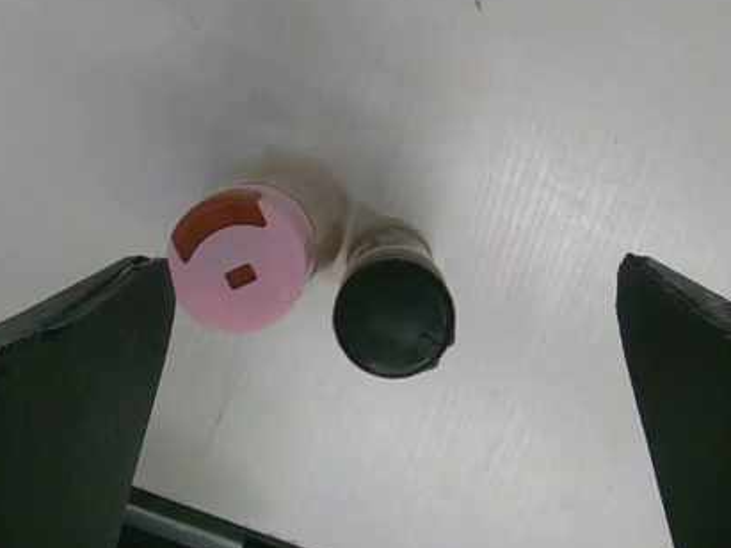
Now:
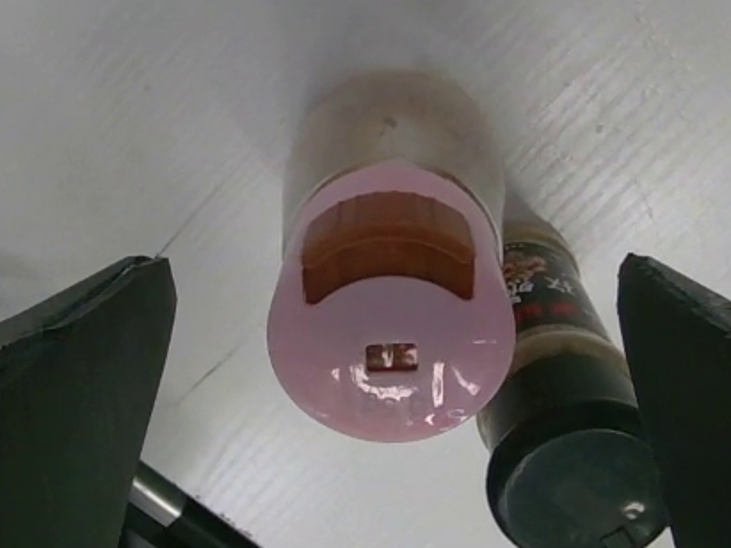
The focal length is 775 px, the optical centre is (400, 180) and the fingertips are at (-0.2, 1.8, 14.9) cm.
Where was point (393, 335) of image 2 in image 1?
[236, 263]
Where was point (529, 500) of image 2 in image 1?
[361, 336]
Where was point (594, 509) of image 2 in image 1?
[400, 327]
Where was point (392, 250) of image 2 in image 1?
[218, 215]
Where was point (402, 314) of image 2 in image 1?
[235, 248]
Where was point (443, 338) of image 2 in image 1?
[262, 255]
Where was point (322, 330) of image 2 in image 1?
[199, 275]
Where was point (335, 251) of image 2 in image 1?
[189, 229]
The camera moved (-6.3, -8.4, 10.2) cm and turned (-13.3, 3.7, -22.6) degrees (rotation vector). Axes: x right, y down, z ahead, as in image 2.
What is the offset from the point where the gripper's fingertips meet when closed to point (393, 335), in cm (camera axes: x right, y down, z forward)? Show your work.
Match in image 1: (236, 263)
Lens distortion: small
Corrected for the turn = (236, 263) rotated by (13.3, -3.7, 22.6) degrees = (197, 5)
Shift in y = 5 − 335 = -330 px
Pixels from centre = 5 − 180 = -175 px
Depth = (focal length × move down − pixels from centre × move ahead) / shift = (775 × (-8.4) − (-175) × 10.2) / (-330) = (-6510 − (-1785)) / (-330) = -4725 / (-330) = 14.3 cm
Right of the camera = (x − centre x) × depth / focal length = (393 − 400) × 14.3 / 775 = -0.1 cm
Down from the camera = (y − centre y) × depth / focal length = (335 − 180) × 14.3 / 775 = 2.9 cm
Offset = (right, down, depth) − fingertips = (-0.1, 2.9, 14.3) − (-0.2, 1.8, 14.9) = (0.1, 1.1, -0.6) cm
Between the fingers? yes
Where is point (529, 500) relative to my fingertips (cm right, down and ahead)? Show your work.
Match in image 1: (361, 336)
Lens distortion: small
Corrected for the turn = (361, 336) rotated by (13.3, -3.7, 22.6) degrees = (291, 123)
Shift in y = 123 − 500 = -377 px
Pixels from centre = 123 − 180 = -57 px
Depth = (focal length × move down − pixels from centre × move ahead) / shift = (775 × (-8.4) − (-57) × 10.2) / (-377) = (-6510 − (-581.4)) / (-377) = -5928.6 / (-377) = 15.7 cm
Right of the camera = (x − centre x) × depth / focal length = (529 − 400) × 15.7 / 775 = 2.6 cm
Down from the camera = (y − centre y) × depth / focal length = (500 − 180) × 15.7 / 775 = 6.5 cm
Offset = (right, down, depth) − fingertips = (2.6, 6.5, 15.7) − (-0.2, 1.8, 14.9) = (2.8, 4.7, 0.8) cm
Between the fingers? no
